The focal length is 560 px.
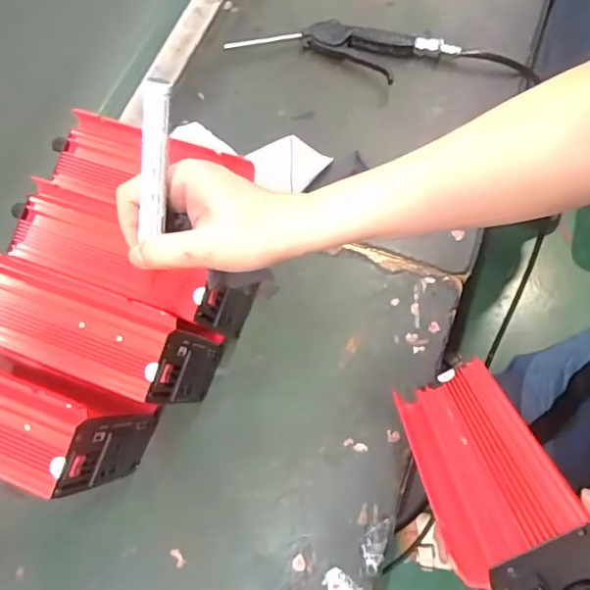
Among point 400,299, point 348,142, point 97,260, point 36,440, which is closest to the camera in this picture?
point 36,440

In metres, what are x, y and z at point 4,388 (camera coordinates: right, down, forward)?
(-0.205, 0.066, 0.398)

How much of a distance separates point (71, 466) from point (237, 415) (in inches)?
7.02

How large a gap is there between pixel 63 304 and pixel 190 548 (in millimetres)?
236

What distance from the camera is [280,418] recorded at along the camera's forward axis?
530 mm

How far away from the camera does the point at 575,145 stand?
33.0 centimetres

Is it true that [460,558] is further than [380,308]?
No

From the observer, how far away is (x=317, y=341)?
0.557 metres

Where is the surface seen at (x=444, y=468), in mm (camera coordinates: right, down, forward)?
(91, 106, 343)

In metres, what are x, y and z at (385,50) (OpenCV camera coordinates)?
(0.107, -0.289, 0.667)

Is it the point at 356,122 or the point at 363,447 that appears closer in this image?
the point at 363,447

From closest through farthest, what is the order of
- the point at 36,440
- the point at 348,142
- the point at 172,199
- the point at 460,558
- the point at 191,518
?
1. the point at 460,558
2. the point at 172,199
3. the point at 36,440
4. the point at 191,518
5. the point at 348,142

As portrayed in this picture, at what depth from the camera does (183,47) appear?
70.0 centimetres

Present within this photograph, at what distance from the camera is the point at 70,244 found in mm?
451

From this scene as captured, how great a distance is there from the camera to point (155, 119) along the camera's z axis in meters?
0.303

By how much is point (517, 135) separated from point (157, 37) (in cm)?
100.4

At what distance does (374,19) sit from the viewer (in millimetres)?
701

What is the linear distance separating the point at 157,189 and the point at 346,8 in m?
0.506

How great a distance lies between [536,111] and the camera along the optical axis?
349mm

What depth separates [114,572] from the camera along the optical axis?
47.6 centimetres

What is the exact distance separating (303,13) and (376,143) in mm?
201

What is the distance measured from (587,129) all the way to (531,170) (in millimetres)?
37

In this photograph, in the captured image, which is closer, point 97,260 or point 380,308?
point 97,260
